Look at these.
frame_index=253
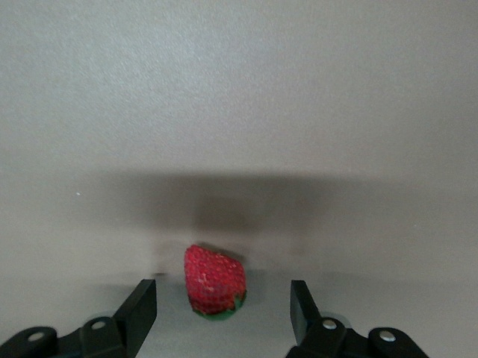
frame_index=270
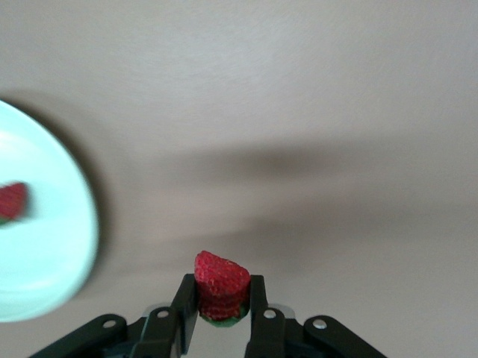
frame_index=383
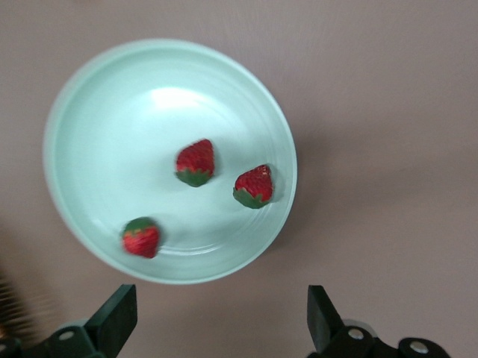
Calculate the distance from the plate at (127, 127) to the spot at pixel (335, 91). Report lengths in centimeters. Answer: 17.4 centimeters
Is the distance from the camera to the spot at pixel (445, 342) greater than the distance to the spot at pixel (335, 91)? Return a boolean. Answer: true
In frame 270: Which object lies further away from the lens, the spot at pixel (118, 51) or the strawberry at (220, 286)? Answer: the spot at pixel (118, 51)
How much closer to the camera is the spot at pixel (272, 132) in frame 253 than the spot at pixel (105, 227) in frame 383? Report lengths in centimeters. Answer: 10.4 centimeters
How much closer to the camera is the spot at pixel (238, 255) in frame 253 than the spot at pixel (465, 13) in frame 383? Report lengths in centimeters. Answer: 5.8 centimeters
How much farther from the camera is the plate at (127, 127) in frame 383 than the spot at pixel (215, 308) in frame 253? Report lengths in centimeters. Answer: 10.4 centimeters
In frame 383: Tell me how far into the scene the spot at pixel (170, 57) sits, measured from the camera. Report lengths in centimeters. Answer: 21.5 centimeters
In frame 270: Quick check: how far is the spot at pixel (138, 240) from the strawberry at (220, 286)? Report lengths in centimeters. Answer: 14.8 centimeters
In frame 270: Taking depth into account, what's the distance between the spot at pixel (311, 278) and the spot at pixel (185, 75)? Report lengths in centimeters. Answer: 20.6 centimeters
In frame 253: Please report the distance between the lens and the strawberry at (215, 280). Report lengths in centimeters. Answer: 13.6 centimeters
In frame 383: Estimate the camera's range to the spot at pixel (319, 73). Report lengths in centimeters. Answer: 23.1 centimeters
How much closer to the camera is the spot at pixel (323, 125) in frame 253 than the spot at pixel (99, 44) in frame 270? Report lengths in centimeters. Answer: 6.9 centimeters
